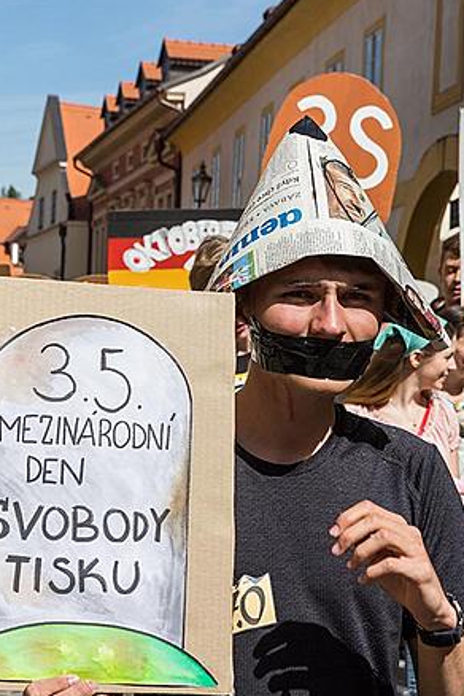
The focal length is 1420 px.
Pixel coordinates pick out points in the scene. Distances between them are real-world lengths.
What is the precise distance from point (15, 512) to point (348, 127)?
10.9 feet

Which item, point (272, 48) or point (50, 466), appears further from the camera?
point (272, 48)

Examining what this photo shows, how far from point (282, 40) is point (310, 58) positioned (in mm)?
1424

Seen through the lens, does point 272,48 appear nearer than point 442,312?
No

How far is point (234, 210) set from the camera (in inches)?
327

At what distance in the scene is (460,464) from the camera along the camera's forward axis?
555 cm

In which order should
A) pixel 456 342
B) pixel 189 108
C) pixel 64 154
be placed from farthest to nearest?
pixel 64 154
pixel 189 108
pixel 456 342

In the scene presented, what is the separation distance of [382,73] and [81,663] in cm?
1651

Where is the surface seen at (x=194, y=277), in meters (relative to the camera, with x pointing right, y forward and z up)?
(-0.12, 4.62, 0.23)

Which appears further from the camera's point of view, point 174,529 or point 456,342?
point 456,342

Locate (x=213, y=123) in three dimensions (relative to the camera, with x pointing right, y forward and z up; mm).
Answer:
(-377, 29534, 4638)

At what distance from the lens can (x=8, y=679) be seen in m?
1.62

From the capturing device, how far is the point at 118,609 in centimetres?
166

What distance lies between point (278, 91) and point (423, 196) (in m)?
8.16

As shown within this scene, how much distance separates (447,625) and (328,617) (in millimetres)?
156

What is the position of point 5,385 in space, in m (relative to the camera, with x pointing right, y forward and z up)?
(-0.26, 1.66, -0.04)

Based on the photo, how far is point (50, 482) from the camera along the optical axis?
1665 millimetres

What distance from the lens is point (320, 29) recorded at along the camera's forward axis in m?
20.6

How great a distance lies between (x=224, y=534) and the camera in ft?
5.60

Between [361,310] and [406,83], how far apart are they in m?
15.1

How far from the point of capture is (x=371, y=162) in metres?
4.69

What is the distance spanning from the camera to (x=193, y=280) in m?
4.69

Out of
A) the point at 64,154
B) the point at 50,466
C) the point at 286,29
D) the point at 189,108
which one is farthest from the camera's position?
the point at 64,154
